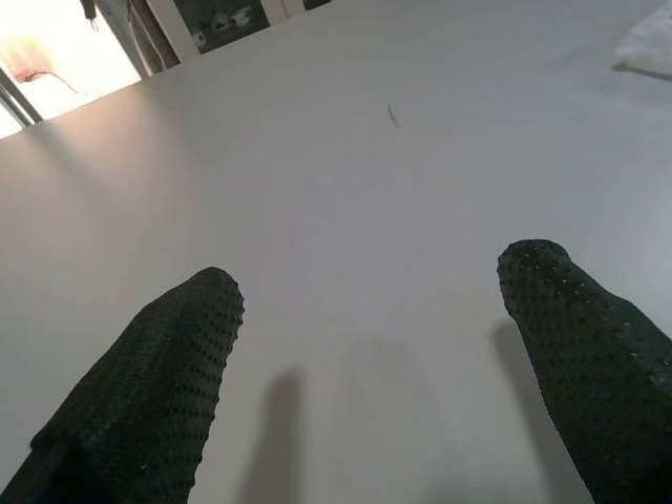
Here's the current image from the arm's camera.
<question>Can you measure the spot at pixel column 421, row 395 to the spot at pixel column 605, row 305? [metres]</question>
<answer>0.075 m.</answer>
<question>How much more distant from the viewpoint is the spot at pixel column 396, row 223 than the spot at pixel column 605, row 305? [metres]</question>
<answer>0.133 m.</answer>
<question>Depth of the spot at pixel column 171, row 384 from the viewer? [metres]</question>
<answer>0.065 m.</answer>
